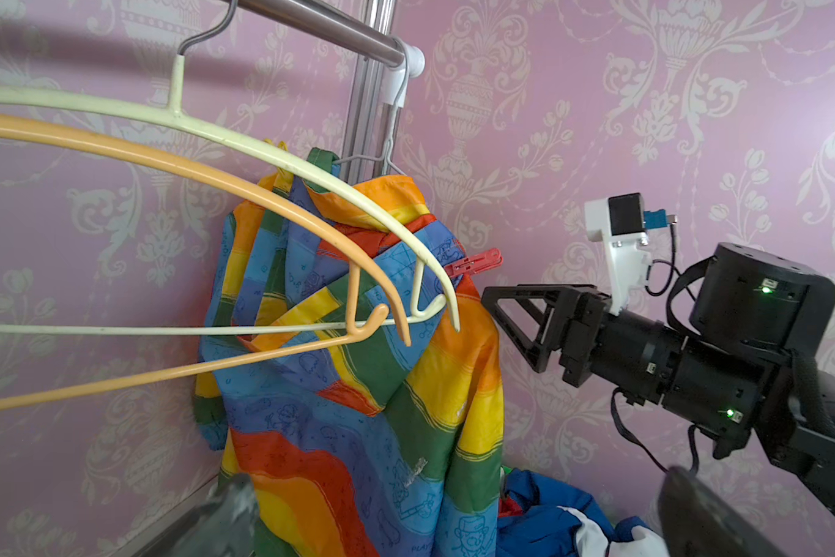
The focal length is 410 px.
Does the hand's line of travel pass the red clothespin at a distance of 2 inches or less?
Nope
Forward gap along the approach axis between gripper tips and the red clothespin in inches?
Roughly 10.8 inches ahead of the tips.
